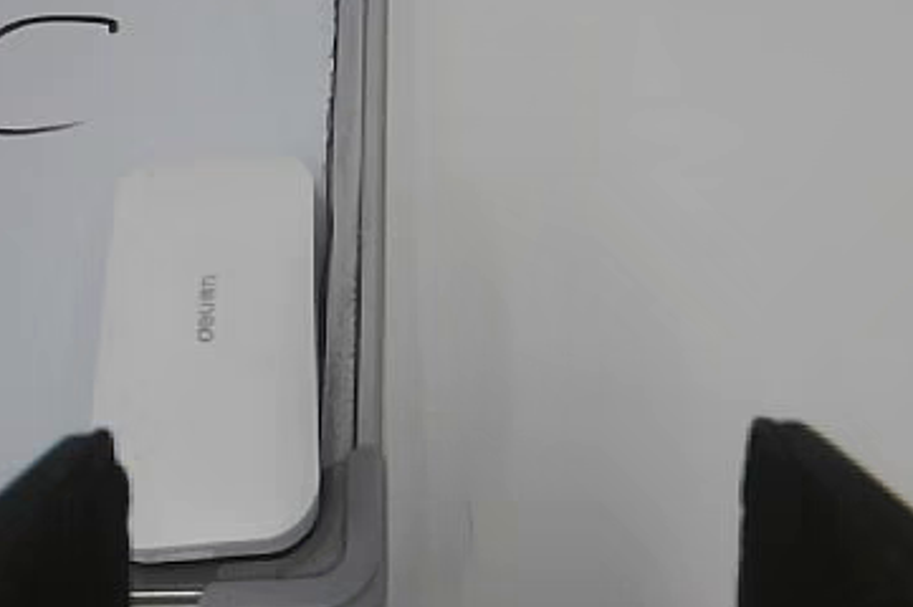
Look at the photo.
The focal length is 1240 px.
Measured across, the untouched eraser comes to 0.065 meters.
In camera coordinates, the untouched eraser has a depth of 0.353 meters.
